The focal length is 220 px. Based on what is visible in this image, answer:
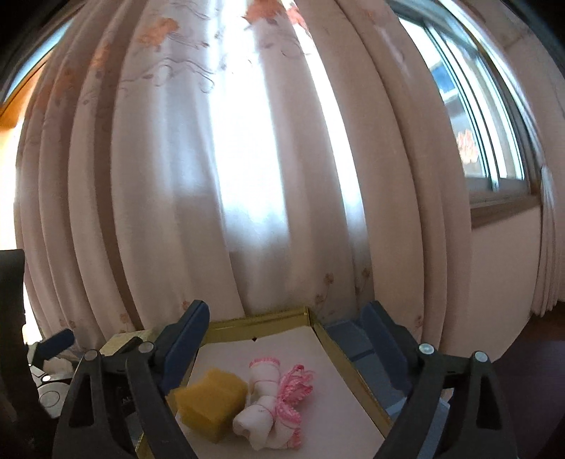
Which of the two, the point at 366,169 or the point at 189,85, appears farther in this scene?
the point at 189,85

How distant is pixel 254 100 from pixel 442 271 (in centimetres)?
37.6

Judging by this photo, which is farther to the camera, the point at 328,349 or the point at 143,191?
the point at 143,191

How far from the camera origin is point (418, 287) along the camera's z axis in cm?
23.3

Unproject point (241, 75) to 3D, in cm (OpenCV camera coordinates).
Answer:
(-7.7, -29.2, 28.9)

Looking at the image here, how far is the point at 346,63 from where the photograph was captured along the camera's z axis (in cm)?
21.2

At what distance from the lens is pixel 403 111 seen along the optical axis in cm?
20.4

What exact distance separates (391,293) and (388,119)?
225mm

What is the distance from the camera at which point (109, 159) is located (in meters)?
0.270

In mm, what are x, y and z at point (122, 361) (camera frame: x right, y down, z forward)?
(-60, 44, 54)

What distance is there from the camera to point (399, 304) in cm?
25.2

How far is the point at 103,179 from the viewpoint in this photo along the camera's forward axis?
26.8 cm

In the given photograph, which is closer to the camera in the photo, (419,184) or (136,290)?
(419,184)

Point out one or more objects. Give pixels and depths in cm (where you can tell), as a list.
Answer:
- yellow sponge [211,395]: 14.1 cm
- gold tray [353,363]

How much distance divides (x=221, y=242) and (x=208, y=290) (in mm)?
80

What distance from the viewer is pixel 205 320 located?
0.331 ft

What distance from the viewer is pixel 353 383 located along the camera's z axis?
0.593 feet

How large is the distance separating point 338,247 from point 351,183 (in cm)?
10.9
